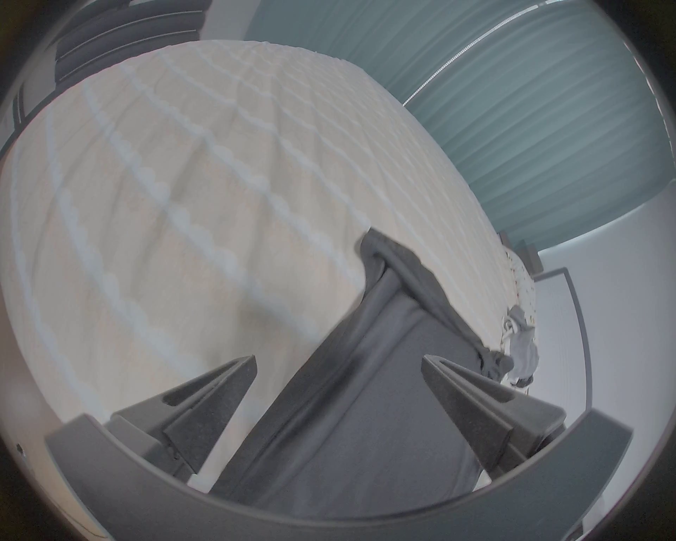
How far away does the spot at pixel (x=415, y=169) sit from the point where this was shot? Give it in centimetres.
42.6 centimetres
Let me know the depth of the spot at pixel (x=398, y=255). Give it in centimetres.
21.5 centimetres
What distance separates the spot at pixel (x=241, y=150) from the camera? Give it in centimetres.
16.3 centimetres
How much distance lies between the spot at pixel (x=381, y=378) and the spot at pixel (x=398, y=255), point to point? Give it in centimetres.
14.0 centimetres
What's the camera's distance to the spot at pixel (x=248, y=188)? Give it in centimetres.
15.8 centimetres
